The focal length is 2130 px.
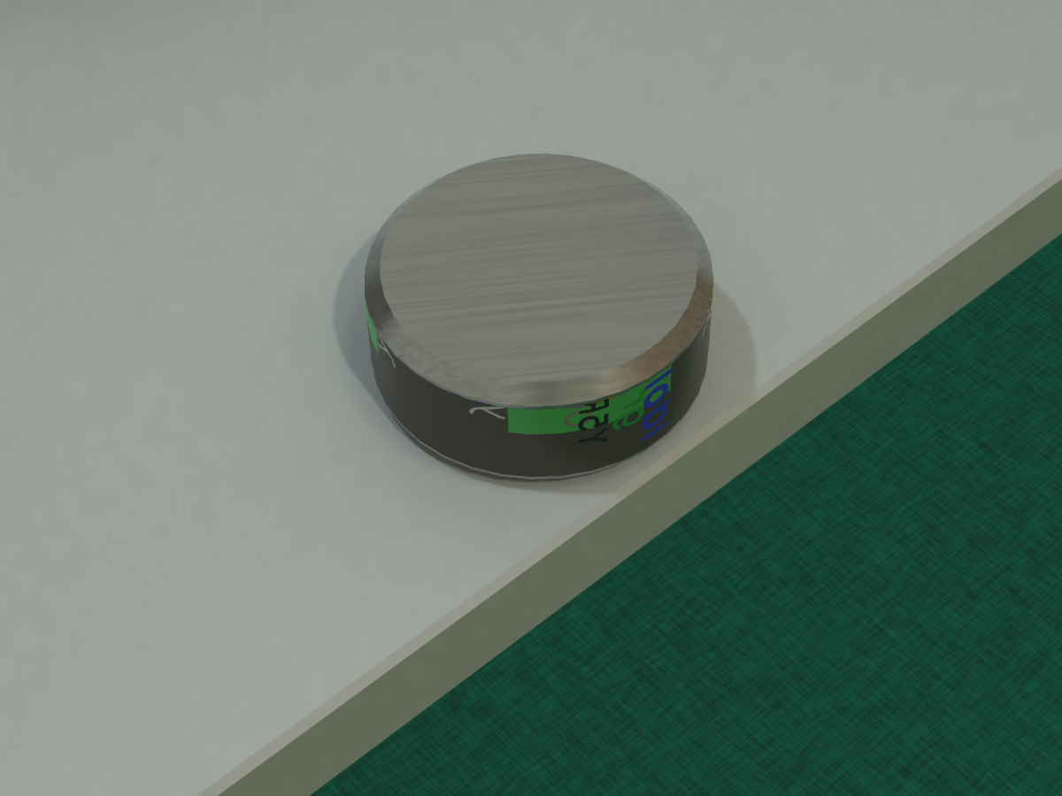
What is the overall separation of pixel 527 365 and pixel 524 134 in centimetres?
12.2

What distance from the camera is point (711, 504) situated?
1409mm

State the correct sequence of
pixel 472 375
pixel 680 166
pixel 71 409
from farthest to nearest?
pixel 680 166, pixel 71 409, pixel 472 375

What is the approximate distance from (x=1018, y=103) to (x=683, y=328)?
0.517ft

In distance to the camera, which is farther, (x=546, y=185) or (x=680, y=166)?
(x=680, y=166)

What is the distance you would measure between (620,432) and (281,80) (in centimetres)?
17.4

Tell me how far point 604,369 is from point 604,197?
0.057 metres

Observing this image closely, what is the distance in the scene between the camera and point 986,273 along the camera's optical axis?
1.927 ft

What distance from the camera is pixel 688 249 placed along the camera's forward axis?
517mm

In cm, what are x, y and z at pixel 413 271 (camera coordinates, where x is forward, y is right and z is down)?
(51.3, -2.8, -3.1)

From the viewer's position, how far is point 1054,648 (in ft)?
4.369

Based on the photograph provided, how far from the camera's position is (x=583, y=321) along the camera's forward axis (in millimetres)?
502

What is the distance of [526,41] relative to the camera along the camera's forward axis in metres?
0.622

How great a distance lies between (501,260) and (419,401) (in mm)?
41

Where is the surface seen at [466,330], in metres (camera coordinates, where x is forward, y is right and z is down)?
(0.501, -0.015, -0.016)

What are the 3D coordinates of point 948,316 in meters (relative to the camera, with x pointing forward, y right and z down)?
(0.586, 0.115, -0.023)

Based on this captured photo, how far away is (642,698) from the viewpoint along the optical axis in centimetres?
131.2

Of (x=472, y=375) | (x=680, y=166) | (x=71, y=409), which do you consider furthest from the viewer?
(x=680, y=166)

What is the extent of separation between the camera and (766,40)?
62.1 cm

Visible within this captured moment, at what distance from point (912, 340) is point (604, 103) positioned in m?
0.110

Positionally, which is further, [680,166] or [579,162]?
[680,166]

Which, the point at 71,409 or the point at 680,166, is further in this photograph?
the point at 680,166

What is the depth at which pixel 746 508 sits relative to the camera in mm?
1406
